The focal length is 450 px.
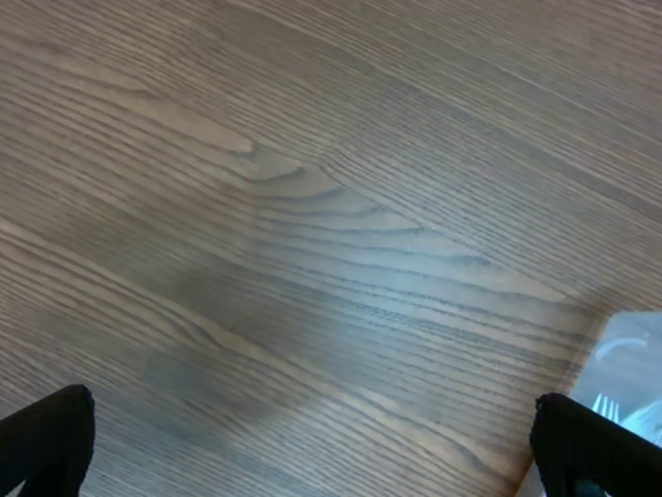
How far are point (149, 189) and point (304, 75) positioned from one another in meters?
0.135

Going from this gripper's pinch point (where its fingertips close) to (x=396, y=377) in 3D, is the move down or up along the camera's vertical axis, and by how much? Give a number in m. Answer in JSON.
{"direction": "down", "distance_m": 0.055}

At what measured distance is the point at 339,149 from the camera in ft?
1.041

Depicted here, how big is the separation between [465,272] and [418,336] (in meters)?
0.056

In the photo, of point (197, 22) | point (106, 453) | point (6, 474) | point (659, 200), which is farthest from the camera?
point (659, 200)

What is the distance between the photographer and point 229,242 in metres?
0.305

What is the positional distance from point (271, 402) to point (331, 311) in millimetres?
74

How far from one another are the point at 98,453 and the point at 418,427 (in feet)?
0.703

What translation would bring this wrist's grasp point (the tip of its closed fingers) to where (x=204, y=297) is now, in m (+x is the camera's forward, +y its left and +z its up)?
(0.206, 0.082, 0.001)

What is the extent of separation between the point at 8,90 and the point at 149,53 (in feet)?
0.322

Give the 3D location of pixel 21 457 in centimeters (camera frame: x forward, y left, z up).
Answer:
(7.0, 5.0, -3.4)

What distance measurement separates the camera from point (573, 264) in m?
0.329

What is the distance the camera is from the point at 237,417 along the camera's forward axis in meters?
0.297

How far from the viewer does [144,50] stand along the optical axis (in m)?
0.308

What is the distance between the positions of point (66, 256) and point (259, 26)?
20.8cm

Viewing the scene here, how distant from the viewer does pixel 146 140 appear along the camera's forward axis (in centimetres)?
30.4

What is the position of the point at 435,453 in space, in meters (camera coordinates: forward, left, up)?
(0.309, -0.071, -0.141)

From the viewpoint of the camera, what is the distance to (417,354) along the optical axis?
313 millimetres

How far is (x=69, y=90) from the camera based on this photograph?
301 millimetres

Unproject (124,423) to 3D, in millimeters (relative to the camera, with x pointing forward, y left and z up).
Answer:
(290, 136, -115)

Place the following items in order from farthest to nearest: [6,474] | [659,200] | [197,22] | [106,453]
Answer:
[659,200]
[197,22]
[106,453]
[6,474]

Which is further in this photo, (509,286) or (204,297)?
(509,286)

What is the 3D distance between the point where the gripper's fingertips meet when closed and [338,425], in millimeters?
226

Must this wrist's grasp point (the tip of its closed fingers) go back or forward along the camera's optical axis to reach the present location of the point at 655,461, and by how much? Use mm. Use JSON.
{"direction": "back", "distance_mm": 29}

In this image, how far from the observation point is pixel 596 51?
1.124 feet
